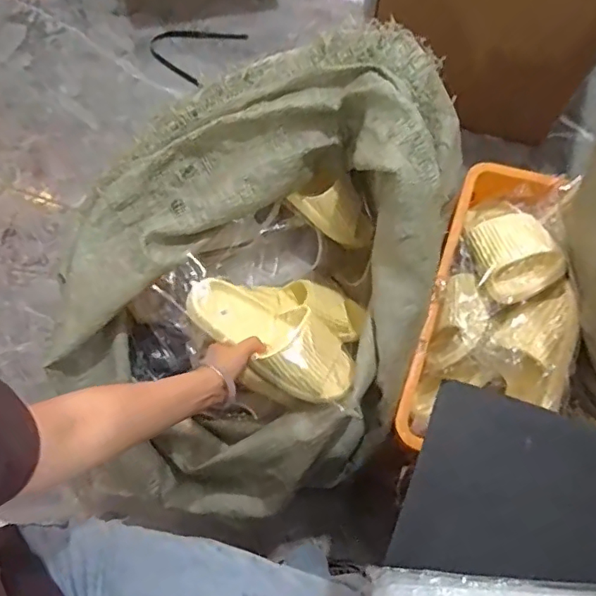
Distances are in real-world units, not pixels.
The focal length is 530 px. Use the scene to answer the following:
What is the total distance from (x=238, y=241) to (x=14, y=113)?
985 millimetres

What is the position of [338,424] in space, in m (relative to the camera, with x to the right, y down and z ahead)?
(0.053, 0.172, 0.706)

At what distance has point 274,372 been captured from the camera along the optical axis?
2.261 feet

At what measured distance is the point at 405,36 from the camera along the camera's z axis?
760 mm

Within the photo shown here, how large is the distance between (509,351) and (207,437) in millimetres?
456

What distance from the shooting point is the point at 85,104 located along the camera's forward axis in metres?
1.466

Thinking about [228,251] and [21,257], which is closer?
[228,251]

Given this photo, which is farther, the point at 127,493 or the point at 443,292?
the point at 127,493

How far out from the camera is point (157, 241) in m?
0.750

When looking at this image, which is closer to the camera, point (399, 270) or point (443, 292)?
point (399, 270)

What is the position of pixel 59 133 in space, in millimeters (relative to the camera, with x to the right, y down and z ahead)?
(-668, -454, 1478)

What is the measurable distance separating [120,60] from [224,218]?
3.276 ft

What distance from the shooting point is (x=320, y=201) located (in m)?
0.848

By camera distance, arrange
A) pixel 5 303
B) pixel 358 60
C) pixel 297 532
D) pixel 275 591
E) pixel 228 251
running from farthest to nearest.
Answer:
1. pixel 5 303
2. pixel 297 532
3. pixel 228 251
4. pixel 358 60
5. pixel 275 591

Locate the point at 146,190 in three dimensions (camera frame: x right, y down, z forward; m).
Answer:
(-0.229, -0.158, 0.792)

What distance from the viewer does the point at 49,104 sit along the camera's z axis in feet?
4.746

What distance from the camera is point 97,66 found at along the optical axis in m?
1.519

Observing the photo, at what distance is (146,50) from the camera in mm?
1520

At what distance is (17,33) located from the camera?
1.557 metres

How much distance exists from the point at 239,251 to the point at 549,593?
25.40 inches

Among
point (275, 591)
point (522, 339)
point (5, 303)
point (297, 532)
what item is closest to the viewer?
point (275, 591)

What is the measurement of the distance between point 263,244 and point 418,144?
0.933 feet

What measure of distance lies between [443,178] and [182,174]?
0.381 meters
